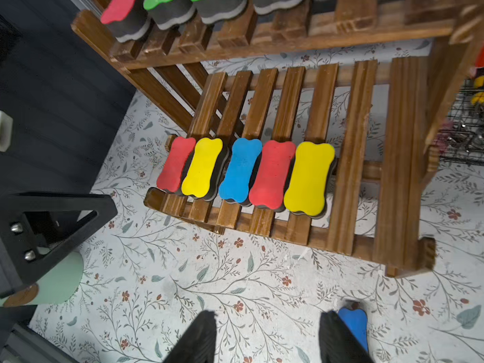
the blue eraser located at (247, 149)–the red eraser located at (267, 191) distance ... 2.3 inches
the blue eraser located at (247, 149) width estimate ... 1.2 inches
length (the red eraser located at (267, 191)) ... 2.7 inches
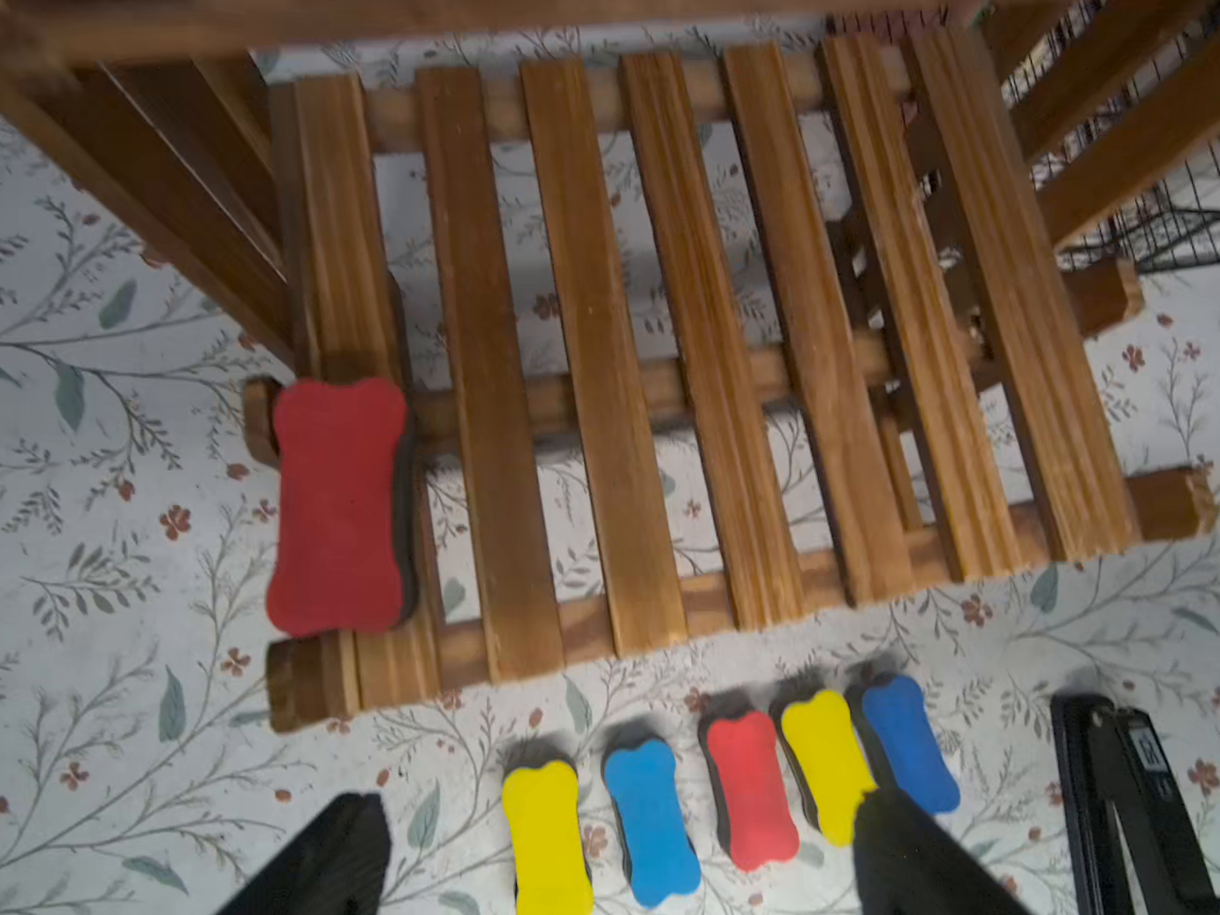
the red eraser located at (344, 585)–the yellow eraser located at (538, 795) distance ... 7.1 inches
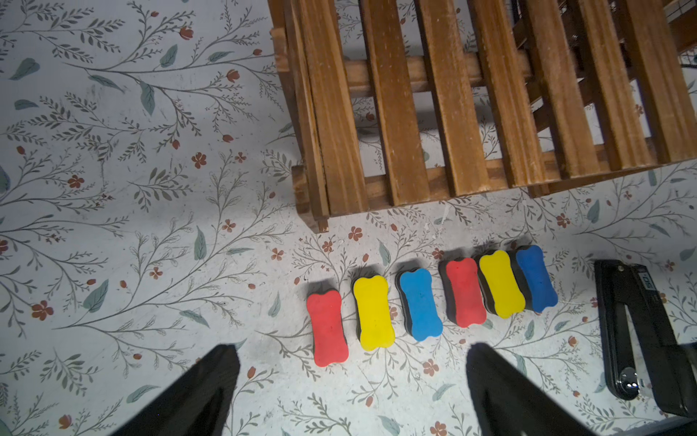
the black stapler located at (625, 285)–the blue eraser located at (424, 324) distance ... 9.7 inches
